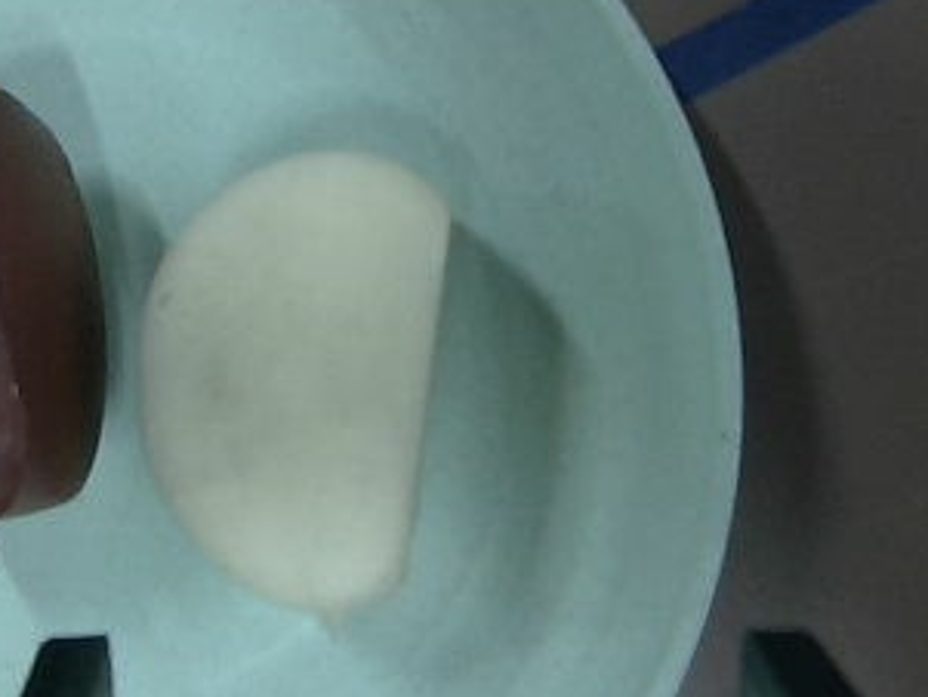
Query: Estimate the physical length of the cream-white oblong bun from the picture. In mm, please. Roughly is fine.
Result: approx. 60mm
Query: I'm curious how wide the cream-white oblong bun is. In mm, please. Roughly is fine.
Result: approx. 40mm
